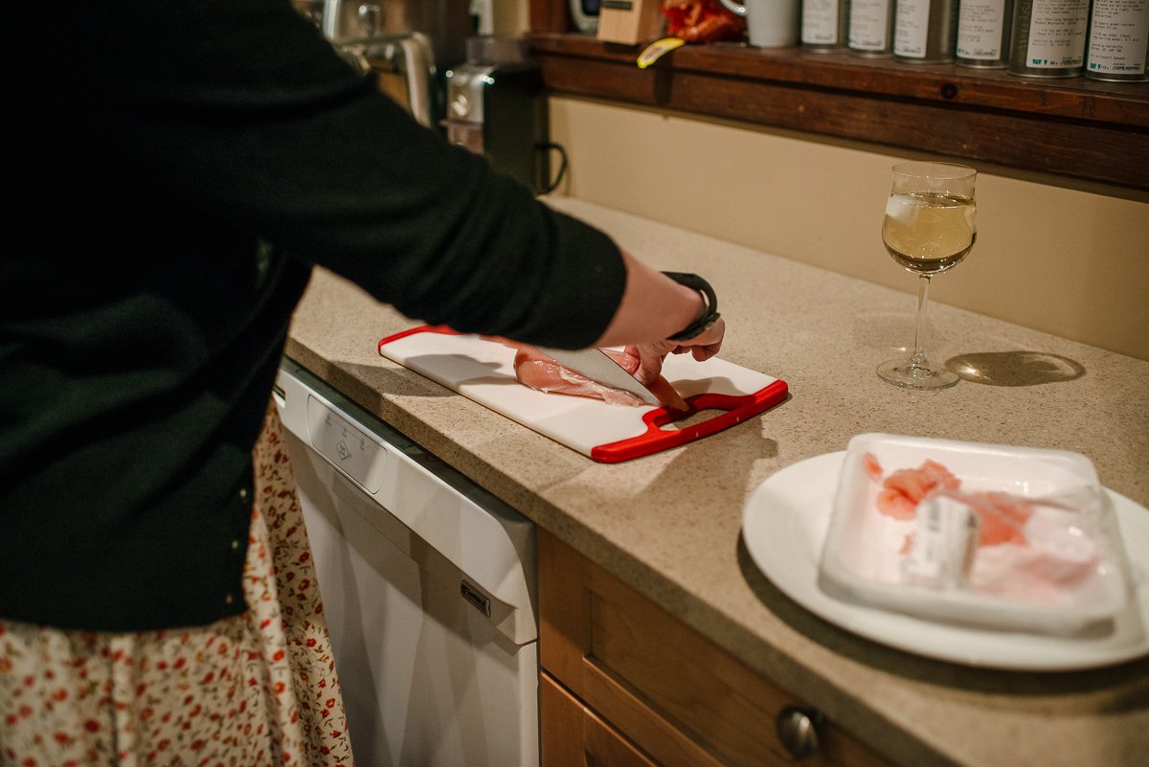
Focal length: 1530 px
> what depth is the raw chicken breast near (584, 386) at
130.7 centimeters
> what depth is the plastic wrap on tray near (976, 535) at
100.9 centimeters
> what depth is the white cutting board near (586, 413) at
127.3 centimeters
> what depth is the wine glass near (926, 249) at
130.6 centimeters
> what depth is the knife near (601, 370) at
126.3 centimeters
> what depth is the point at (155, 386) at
102.6 centimeters
